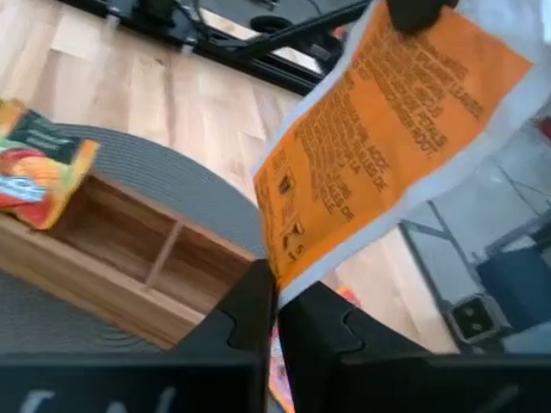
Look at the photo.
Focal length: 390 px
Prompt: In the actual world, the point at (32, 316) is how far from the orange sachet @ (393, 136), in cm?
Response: 25.2 cm.

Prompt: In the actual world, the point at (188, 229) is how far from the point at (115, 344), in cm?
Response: 9.5 cm.

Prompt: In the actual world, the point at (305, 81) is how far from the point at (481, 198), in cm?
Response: 292.2 cm.

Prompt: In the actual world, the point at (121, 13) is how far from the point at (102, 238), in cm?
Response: 37.0 cm.

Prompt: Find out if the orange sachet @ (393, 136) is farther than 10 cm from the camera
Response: Nope.

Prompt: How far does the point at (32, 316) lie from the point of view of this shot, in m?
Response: 0.233 m.

